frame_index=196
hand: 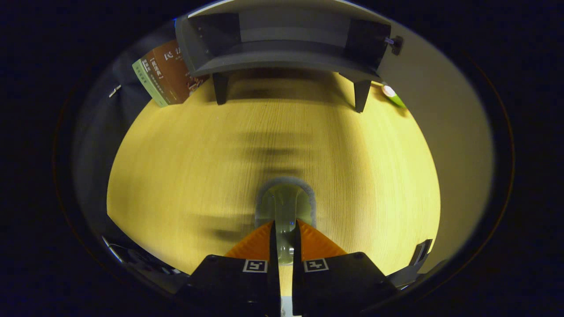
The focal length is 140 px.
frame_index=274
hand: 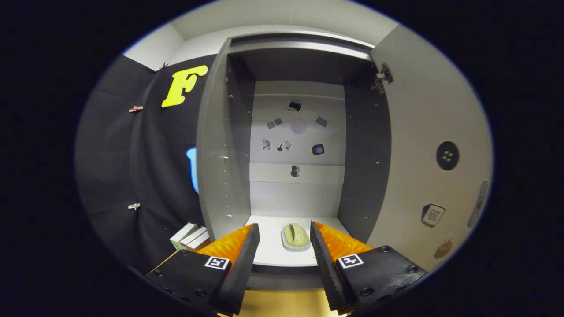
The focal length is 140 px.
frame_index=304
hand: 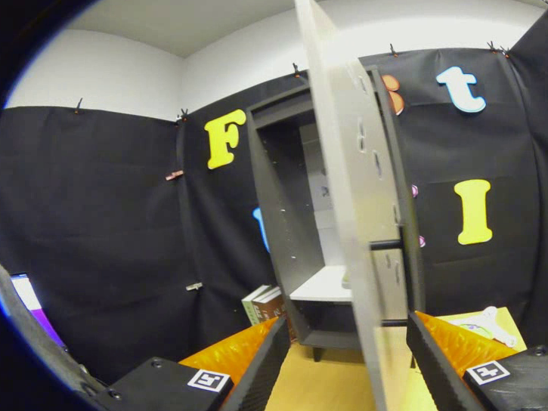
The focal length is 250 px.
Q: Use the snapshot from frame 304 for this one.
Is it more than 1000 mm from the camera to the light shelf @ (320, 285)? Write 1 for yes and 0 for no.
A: 0
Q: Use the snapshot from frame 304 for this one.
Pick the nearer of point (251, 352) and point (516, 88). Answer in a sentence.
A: Between point (251, 352) and point (516, 88), the one more in the foreground is point (251, 352).
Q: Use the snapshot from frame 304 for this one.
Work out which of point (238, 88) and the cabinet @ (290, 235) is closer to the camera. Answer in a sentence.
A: Looking at point (238, 88) and the cabinet @ (290, 235), what sits nearer the lens is the cabinet @ (290, 235).
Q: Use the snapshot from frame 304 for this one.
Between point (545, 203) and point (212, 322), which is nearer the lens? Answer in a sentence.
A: In the depth comparison of point (212, 322) and point (545, 203), the closer one is point (545, 203).
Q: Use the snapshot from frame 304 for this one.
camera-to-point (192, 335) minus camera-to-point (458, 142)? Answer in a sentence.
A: From the camera, point (192, 335) is more distant than point (458, 142) by 358 mm.
